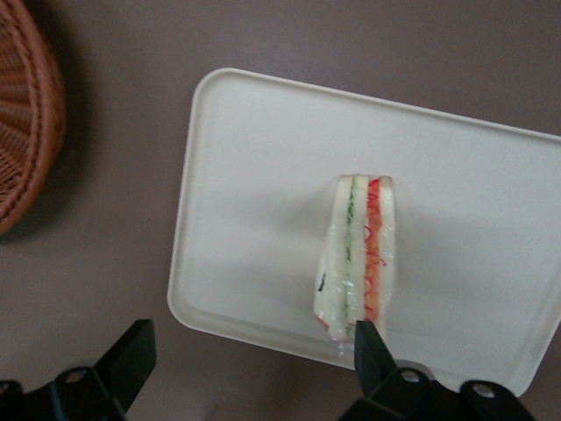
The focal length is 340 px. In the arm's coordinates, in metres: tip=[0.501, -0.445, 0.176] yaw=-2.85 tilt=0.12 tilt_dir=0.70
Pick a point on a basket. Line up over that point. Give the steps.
Basket: at (31, 88)
Where the gripper would land: (290, 229)
Offset right in the image ≈ -0.203 m
Offset up in the image ≈ 0.130 m
Image right, in the arm's axes = (cos(yaw), sin(yaw)) = (cos(-2.85), sin(-2.85)) = (-0.958, -0.287)
Image up, in the arm's axes = (-sin(yaw), cos(yaw)) = (0.287, -0.958)
Move = offset right * image right + offset up * image up = -0.203 * (-0.958, -0.287) + 0.130 * (0.287, -0.958) = (0.232, -0.066) m
New position = tip + move = (0.501, -0.445) + (0.232, -0.066) = (0.733, -0.511) m
Length of the move = sqrt(0.232^2 + (-0.066)^2) = 0.241 m
Lined up to begin with (within 0.02 m)? 0.241 >= 0.02, so no
